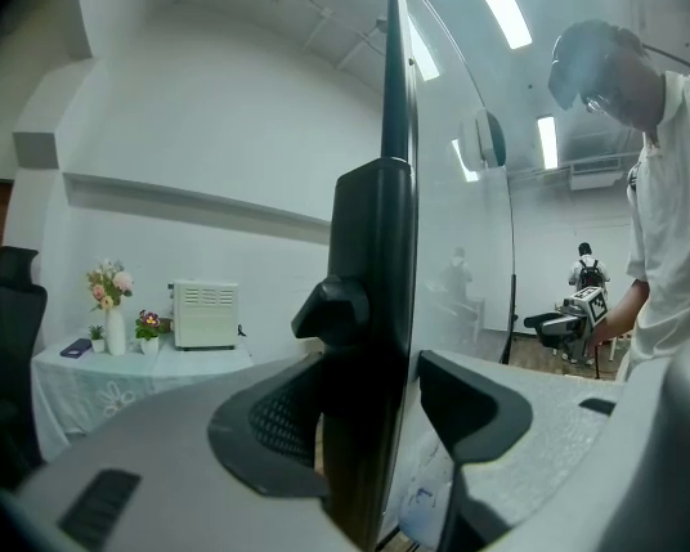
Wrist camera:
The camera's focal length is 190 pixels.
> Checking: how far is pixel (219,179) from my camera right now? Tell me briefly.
In this image, the depth of pixel (219,179) is roughly 40.1 inches.
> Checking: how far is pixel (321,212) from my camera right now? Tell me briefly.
In this image, the depth of pixel (321,212) is roughly 56.3 inches.
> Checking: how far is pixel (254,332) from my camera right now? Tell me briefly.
In this image, the depth of pixel (254,332) is roughly 49.5 inches.
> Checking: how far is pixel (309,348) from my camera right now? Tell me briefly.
In this image, the depth of pixel (309,348) is roughly 59.0 inches.
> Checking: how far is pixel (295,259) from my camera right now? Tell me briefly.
In this image, the depth of pixel (295,259) is roughly 55.0 inches.
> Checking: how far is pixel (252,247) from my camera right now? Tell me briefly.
In this image, the depth of pixel (252,247) is roughly 48.2 inches.
